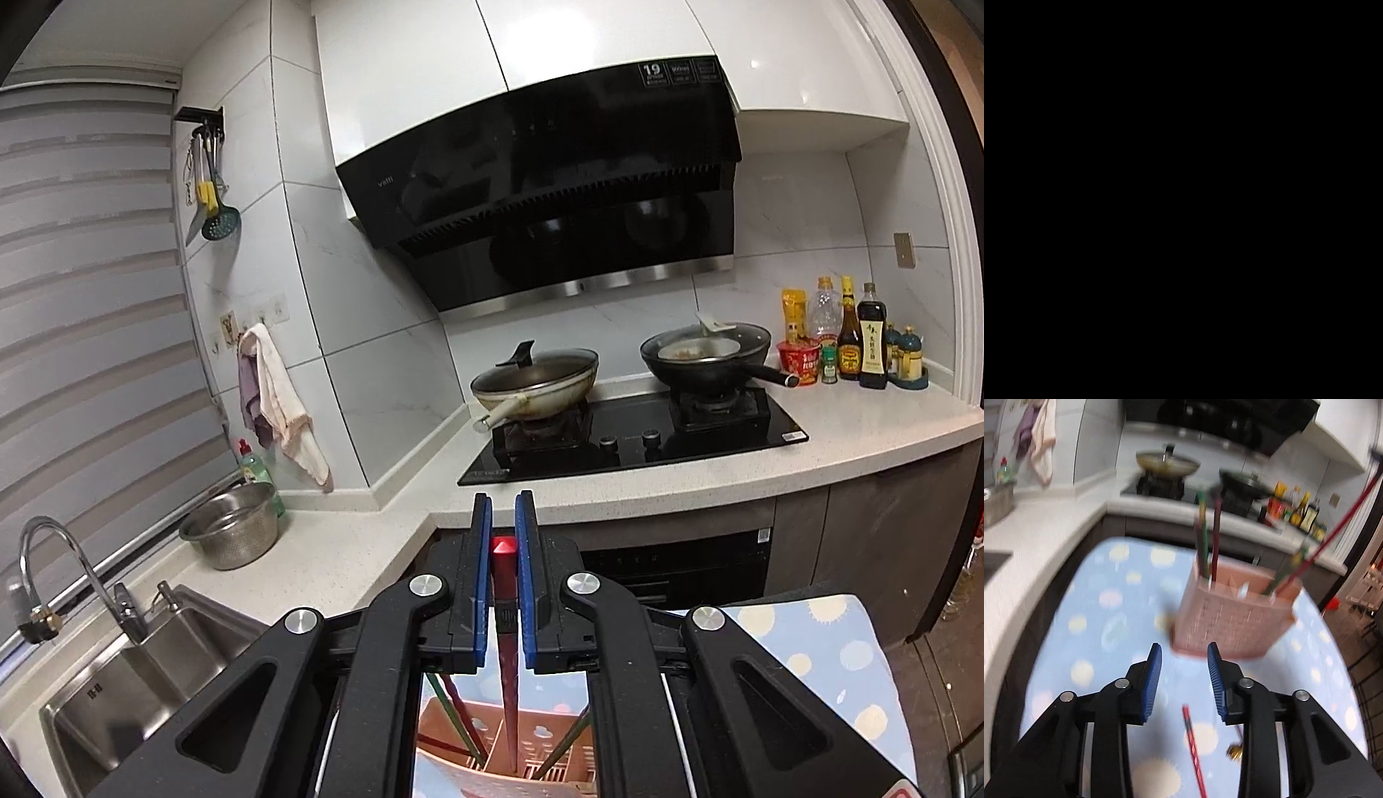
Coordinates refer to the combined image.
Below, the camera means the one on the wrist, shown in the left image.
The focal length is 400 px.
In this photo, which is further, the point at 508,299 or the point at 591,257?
the point at 508,299

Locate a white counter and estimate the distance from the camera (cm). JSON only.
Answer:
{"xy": [345, 554], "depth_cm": 69.2}

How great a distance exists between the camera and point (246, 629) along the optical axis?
1.650 feet

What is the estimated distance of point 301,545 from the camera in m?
0.77

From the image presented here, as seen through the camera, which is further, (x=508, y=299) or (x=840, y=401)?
(x=508, y=299)

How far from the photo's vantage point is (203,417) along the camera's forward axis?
0.91 meters

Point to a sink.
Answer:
(144, 671)

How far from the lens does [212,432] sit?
0.93 meters

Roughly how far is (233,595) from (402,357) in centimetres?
72.6

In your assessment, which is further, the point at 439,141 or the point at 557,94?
the point at 439,141

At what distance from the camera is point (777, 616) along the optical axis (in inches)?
14.01

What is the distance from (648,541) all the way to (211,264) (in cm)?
120.1

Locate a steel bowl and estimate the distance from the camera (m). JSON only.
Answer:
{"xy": [232, 532], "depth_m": 0.685}

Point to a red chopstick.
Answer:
(505, 646)

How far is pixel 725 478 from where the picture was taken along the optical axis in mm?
608

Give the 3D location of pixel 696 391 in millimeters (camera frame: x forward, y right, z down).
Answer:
(824, 461, -16)

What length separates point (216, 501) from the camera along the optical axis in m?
0.83

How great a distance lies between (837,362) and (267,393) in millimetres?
1435

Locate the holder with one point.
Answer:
(502,769)

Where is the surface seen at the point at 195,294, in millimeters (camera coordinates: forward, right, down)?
(869, -827, -294)

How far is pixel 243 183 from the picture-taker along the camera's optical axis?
713 mm

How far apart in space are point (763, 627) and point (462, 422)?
105.7 cm
